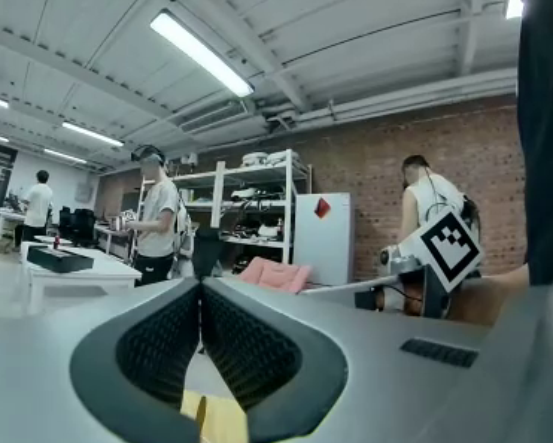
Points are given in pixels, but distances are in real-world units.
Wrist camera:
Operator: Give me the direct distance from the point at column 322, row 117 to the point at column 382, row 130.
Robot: Straight-line distance, the point at column 322, row 117 to the point at column 382, row 130: 0.81 m.
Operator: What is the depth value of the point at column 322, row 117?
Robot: The camera sees the point at column 322, row 117 at a depth of 2.95 m.
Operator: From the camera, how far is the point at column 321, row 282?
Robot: The distance between the lens and the point at column 321, row 282 is 2.40 m.
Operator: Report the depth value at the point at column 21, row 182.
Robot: From the viewpoint of this photo, the point at column 21, row 182 is 2.90 m away.
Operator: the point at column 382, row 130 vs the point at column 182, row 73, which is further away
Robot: Of the point at column 382, row 130 and the point at column 182, row 73, the one farther from the camera is the point at column 382, row 130.
